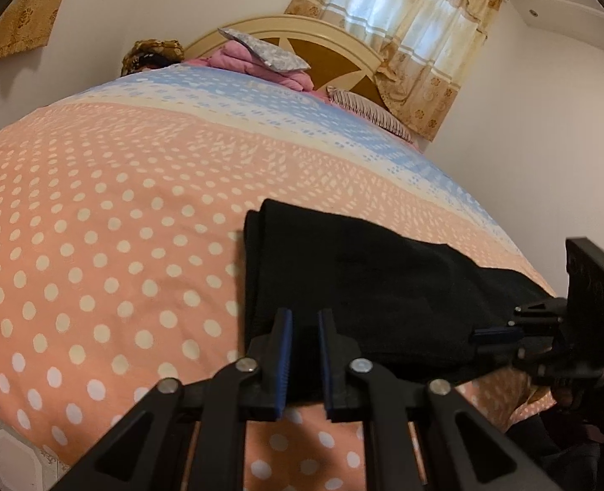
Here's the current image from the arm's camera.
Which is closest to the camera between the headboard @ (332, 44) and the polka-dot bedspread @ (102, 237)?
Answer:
The polka-dot bedspread.
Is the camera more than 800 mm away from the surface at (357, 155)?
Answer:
No.
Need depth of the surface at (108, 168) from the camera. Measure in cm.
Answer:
16.5 cm.
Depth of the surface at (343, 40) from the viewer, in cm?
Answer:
136.7 cm.
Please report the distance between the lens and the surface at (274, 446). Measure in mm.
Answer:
90 mm.
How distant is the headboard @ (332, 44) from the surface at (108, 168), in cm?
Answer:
184.4 cm.
